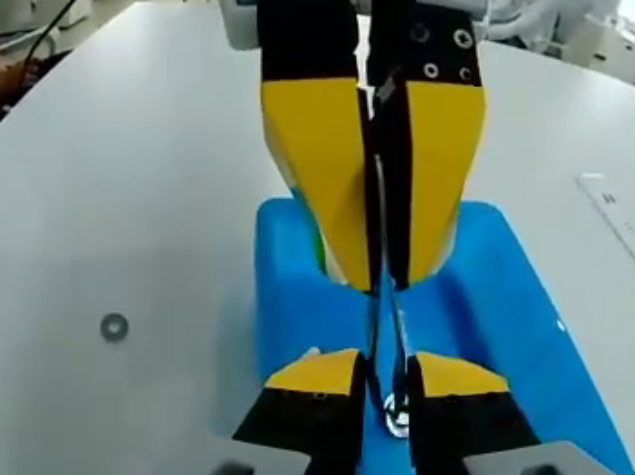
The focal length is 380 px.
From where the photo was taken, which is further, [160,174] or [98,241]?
[160,174]

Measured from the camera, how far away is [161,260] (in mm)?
203

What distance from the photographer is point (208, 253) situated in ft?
0.693

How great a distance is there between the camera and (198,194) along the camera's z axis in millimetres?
242

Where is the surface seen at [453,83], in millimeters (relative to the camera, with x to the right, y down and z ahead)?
(31, -36, 80)

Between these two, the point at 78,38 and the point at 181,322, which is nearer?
the point at 181,322

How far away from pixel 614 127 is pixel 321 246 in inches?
23.09

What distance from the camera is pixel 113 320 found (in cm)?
17.3

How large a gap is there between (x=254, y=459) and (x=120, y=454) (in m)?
0.116

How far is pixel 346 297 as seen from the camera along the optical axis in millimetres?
199

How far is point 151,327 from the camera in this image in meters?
0.175

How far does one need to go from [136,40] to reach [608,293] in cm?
57.4

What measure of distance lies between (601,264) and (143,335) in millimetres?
308

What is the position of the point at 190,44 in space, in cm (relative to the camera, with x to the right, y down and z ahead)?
(-16.9, -23.1, 41.7)

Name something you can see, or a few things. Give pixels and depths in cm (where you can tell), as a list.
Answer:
- tweezers (388, 318)
- gripped washer (393, 421): 14.8 cm

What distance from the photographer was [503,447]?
0.197 ft

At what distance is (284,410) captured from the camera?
0.261 feet

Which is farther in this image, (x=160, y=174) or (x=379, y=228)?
(x=160, y=174)
